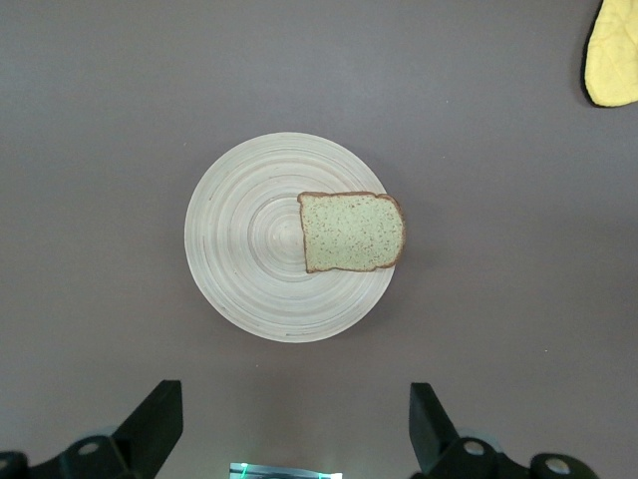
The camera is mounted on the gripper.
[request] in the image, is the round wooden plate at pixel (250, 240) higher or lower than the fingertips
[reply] In the image, the round wooden plate at pixel (250, 240) appears higher than the fingertips.
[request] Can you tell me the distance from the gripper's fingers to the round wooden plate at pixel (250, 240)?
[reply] Distance is 41.8 cm.
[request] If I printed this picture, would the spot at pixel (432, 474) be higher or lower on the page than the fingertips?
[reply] In the picture, the spot at pixel (432, 474) appears lower than the fingertips.
